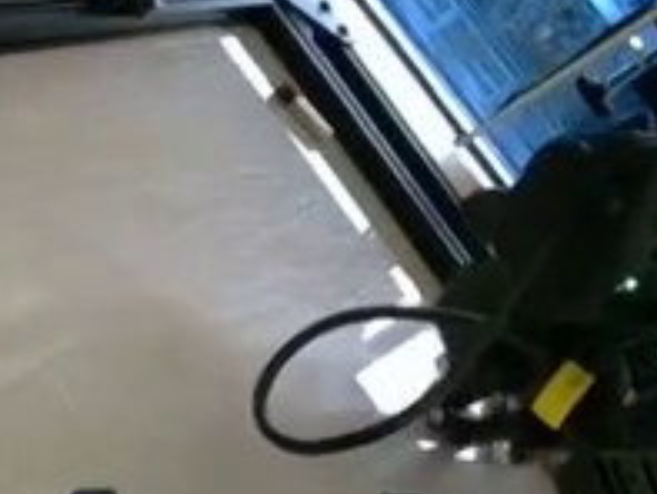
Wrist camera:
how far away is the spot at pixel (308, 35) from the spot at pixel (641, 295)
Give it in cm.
The distance of the spot at pixel (641, 295) from the spot at pixel (308, 35) is about 32.3 cm.
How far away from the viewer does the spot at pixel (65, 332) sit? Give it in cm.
The depth of the spot at pixel (65, 332) is 41.1 cm.
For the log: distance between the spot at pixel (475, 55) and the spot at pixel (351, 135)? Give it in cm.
The segment joining the spot at pixel (475, 55) and the spot at pixel (351, 135) has a length of 283.9 cm.
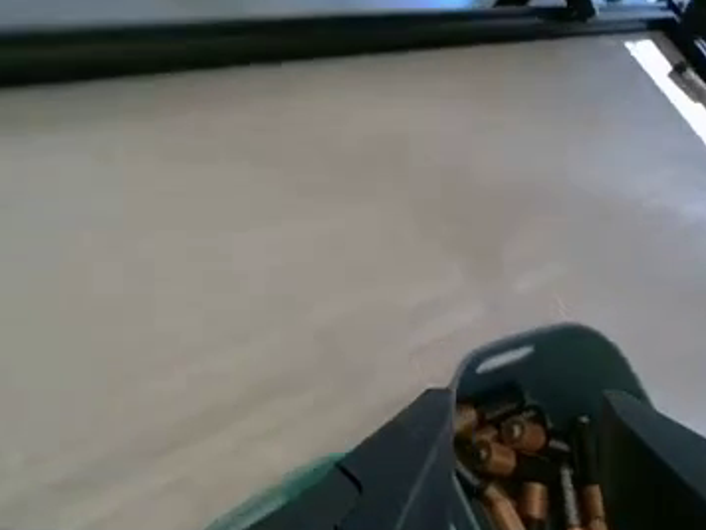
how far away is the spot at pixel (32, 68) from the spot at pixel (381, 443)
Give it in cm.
The distance of the spot at pixel (381, 443) from the spot at pixel (32, 68) is about 30.6 cm.
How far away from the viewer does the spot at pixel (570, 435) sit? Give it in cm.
The depth of the spot at pixel (570, 435) is 29.7 cm.
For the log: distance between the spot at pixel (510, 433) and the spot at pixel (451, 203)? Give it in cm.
The segment joining the spot at pixel (510, 433) and the spot at pixel (451, 203) has a length of 15.4 cm.
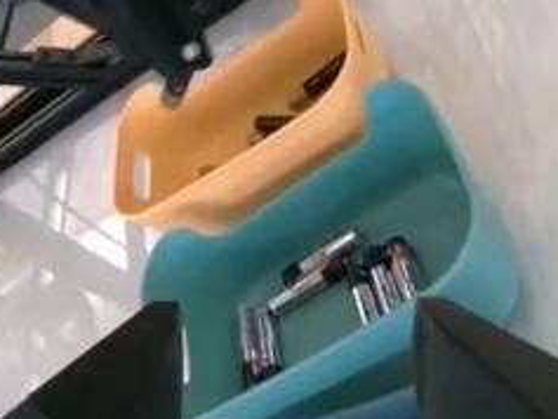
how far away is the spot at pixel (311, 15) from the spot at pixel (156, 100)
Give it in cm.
The distance of the spot at pixel (156, 100) from the spot at pixel (311, 15) is about 10.5 cm.
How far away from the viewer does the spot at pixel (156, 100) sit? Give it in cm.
The depth of the spot at pixel (156, 100) is 44.8 cm.
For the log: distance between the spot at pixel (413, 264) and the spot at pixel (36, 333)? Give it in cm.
The segment joining the spot at pixel (413, 264) and the spot at pixel (36, 333) has a length of 29.8 cm.
